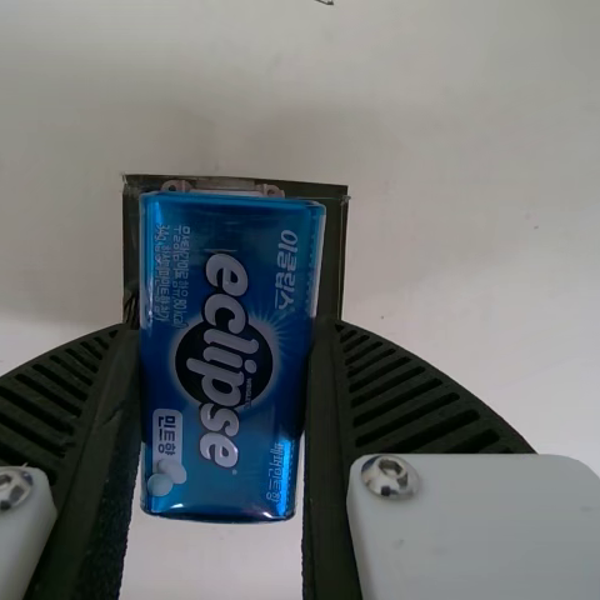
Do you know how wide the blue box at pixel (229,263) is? 1.5 inches or so.
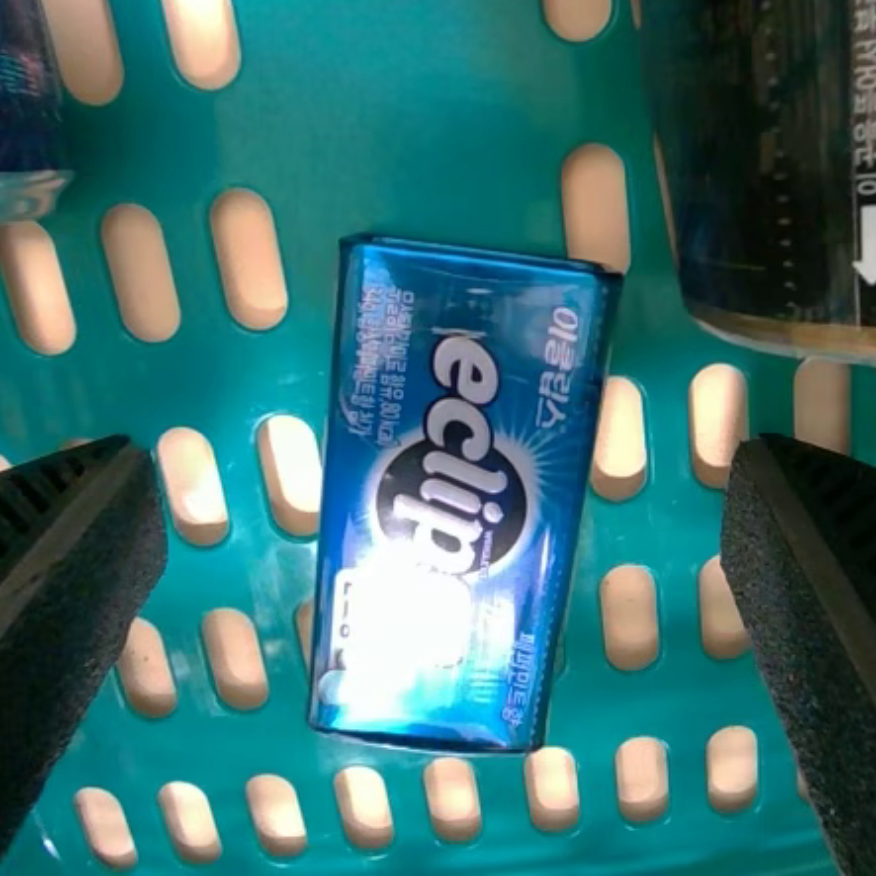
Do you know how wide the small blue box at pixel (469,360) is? 1.5 inches or so.
